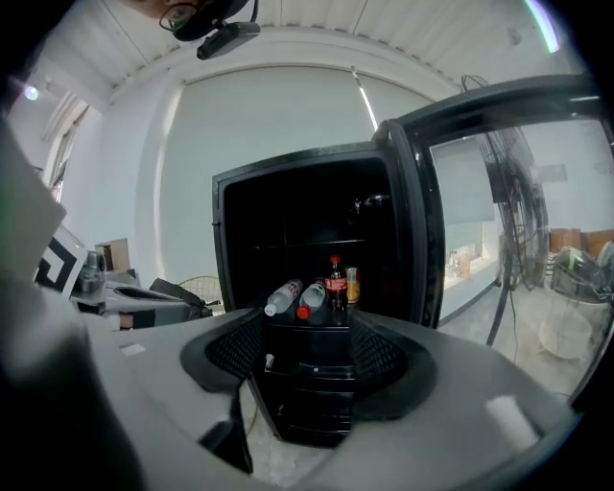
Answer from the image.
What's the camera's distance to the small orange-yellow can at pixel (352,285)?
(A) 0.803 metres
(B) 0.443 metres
(B) 0.443 metres
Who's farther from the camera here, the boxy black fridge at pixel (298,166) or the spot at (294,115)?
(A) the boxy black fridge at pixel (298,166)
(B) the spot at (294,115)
(B) the spot at (294,115)
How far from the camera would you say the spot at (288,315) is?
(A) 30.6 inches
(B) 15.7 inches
(B) 15.7 inches
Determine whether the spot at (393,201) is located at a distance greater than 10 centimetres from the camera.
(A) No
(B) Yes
(B) Yes
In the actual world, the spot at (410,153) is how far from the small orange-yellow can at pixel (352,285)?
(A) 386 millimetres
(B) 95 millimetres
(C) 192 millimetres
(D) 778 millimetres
(A) 386 millimetres
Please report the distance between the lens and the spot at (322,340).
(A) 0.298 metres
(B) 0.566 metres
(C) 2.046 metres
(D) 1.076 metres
(B) 0.566 metres
